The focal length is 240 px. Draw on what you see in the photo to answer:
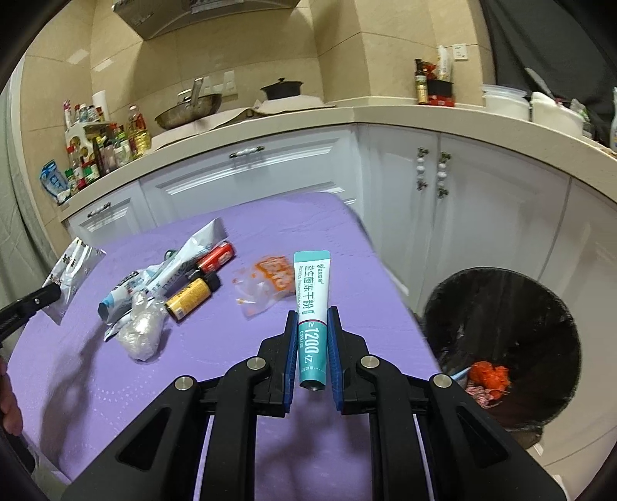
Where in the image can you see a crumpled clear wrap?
(141, 332)

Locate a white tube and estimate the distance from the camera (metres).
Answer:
(170, 266), 0.251 metres

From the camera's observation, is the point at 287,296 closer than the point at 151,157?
Yes

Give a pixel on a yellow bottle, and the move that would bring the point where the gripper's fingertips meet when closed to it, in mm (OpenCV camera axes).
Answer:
(191, 295), offset (-129, 1, 98)

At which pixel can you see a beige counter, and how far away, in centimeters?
(386, 112), 57.5 centimeters

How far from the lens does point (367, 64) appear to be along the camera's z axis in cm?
70.0

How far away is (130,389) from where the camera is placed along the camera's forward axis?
0.147 m

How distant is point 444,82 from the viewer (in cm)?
70.9

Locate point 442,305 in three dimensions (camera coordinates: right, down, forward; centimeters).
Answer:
(19.5, 6.8, 31.4)

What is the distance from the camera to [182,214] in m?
0.742

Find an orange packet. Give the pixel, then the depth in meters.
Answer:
(270,281), 0.214 meters

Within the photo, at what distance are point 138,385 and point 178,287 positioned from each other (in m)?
0.138

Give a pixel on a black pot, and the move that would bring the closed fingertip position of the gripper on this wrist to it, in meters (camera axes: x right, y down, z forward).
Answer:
[282,89], offset (-0.133, -0.780, 0.703)

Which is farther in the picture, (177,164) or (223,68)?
(223,68)

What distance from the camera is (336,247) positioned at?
29.3cm

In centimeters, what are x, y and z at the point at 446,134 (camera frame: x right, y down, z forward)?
(31.3, -29.3, 43.1)

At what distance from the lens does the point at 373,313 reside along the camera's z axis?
20.0cm

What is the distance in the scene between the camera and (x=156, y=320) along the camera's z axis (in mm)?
188

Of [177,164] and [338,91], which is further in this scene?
[338,91]

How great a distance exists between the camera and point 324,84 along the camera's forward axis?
3.596 ft

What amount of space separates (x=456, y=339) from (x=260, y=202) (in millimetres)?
453

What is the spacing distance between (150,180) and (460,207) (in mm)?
932

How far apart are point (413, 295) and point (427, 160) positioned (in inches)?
19.06
